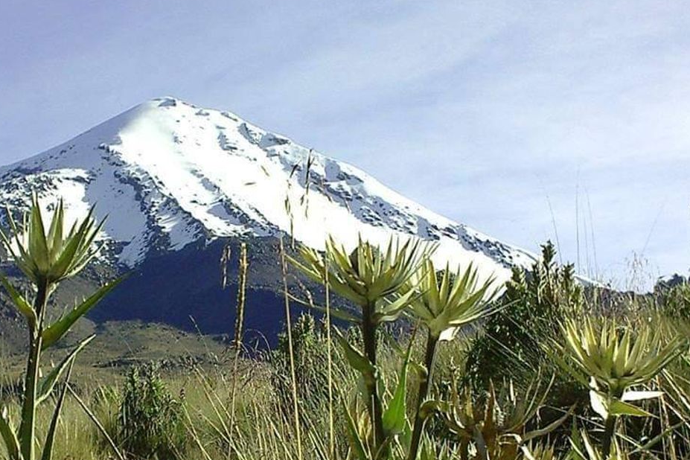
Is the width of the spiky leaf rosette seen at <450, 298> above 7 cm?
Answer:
Yes.
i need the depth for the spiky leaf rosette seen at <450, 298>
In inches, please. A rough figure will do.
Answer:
Approximately 56 in.
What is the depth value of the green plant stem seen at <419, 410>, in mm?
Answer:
Approximately 1367 mm.
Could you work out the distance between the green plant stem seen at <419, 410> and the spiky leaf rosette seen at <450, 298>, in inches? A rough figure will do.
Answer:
Approximately 6 in.
